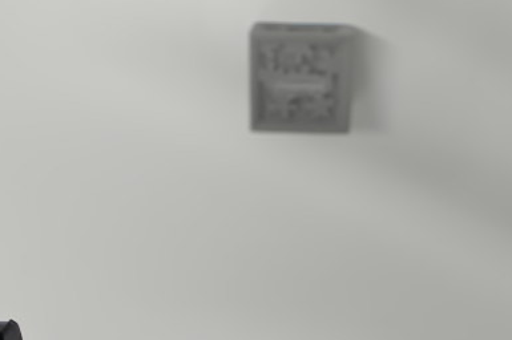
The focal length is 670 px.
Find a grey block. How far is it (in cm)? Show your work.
Position in the image: (299, 60)
Edges: (252, 76), (350, 78)
Apparent size = √((350 - 252)² + (78 - 76)²) = 98 px
Actual size ≈ 5.3 cm
Distance from the camera = focal length × actual size / apparent size = 670 × 5.3 / 98 = 36.2 cm
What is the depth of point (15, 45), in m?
0.409
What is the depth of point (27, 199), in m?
0.436
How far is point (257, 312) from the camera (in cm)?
45.5
